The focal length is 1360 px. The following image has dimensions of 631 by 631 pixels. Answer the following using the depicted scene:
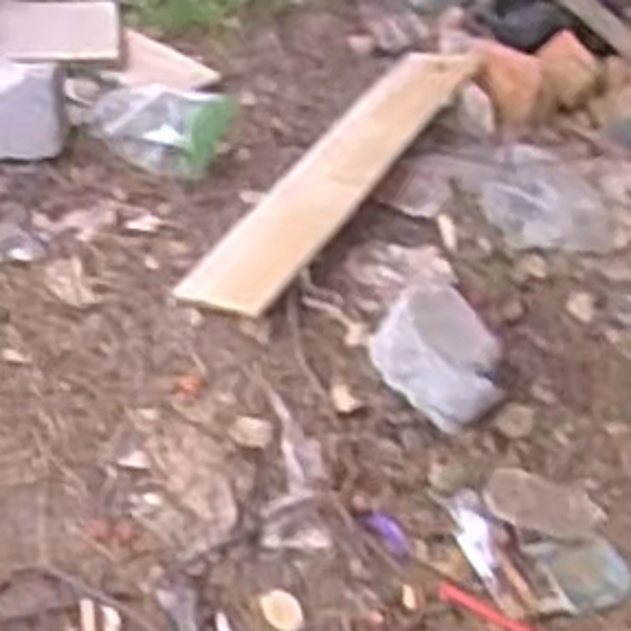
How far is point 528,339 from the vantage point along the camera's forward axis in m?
1.257

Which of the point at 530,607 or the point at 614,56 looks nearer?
the point at 530,607

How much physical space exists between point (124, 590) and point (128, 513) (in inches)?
2.81

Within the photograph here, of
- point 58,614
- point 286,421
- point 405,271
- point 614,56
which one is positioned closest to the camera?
point 58,614

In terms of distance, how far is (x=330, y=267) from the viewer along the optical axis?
128.4 centimetres

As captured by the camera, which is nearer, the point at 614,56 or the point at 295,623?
the point at 295,623

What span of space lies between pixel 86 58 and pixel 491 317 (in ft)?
1.796

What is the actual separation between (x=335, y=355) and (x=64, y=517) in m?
0.298

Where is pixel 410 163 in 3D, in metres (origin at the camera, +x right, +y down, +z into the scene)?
(0.095, -0.154, 1.391)

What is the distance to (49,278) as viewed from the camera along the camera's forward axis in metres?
1.241

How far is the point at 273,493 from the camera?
1089 mm

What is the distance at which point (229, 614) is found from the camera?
101.2 cm

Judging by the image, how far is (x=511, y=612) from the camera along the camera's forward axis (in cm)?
103.3

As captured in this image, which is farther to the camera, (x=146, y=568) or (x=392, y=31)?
(x=392, y=31)

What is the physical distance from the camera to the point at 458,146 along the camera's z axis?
1.463 meters

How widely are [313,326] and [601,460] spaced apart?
11.00 inches

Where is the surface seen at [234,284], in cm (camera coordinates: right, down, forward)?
(-7.5, -2.8, 124.5)

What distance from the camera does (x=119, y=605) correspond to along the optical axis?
0.997 meters

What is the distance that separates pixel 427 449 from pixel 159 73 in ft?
1.905

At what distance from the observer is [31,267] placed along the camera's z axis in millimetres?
1247

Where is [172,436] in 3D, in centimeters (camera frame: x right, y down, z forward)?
(-11.8, 10.0, 111.7)

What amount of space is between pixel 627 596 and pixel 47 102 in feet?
2.408

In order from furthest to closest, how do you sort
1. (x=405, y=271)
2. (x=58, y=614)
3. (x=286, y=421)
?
(x=405, y=271) → (x=286, y=421) → (x=58, y=614)
